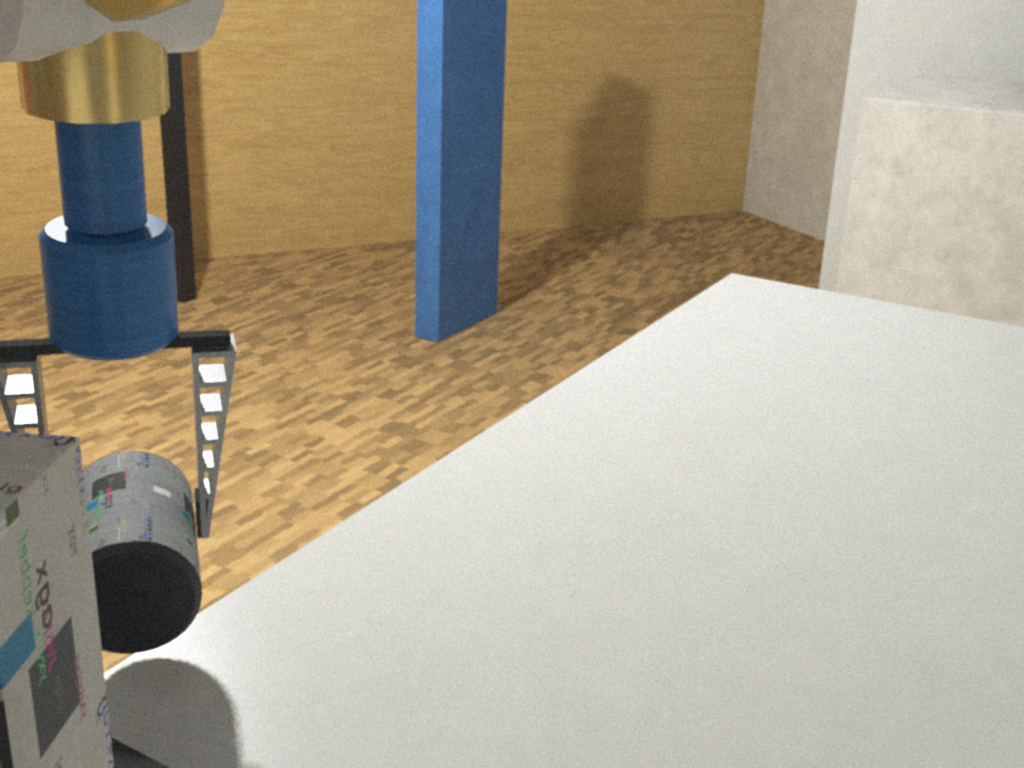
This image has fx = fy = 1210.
Prompt: From where this photo was taken, how far away is the can at (142, 550) in inches?
Response: That's 25.4 inches.

Prompt: In this picture, how far from the camera is point (204, 433) in inches?
Response: About 26.9 inches from the camera.

Prompt: In three-dimensional space, how far apart are point (37, 76) and the can at (142, 550) in inches?
Response: My estimate is 9.8 inches.

Prompt: Give the depth of point (111, 369) relative to the camera. Give it in inches.
Response: I'd estimate 113.2 inches.

Prompt: depth from camera for point (135, 108)
Give it in inches.
Response: Approximately 22.6 inches.

